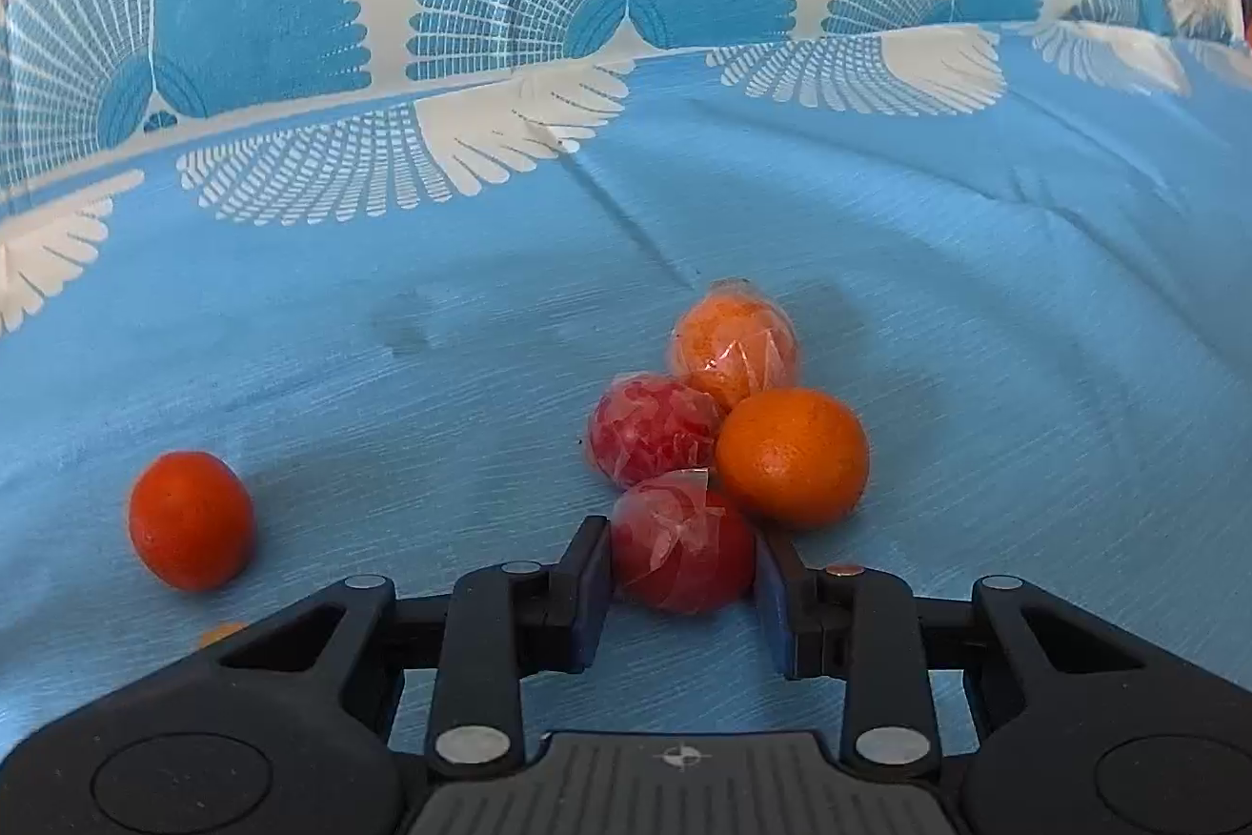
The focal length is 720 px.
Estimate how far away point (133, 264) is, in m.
0.25
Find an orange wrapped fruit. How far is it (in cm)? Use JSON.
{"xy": [735, 343], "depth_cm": 18.5}
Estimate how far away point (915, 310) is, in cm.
23.4
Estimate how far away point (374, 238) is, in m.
0.26
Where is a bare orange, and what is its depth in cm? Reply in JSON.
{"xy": [792, 458], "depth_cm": 15.5}
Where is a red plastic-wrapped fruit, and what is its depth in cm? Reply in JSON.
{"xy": [684, 542], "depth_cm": 12.6}
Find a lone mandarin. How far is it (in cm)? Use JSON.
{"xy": [191, 518], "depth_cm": 13.8}
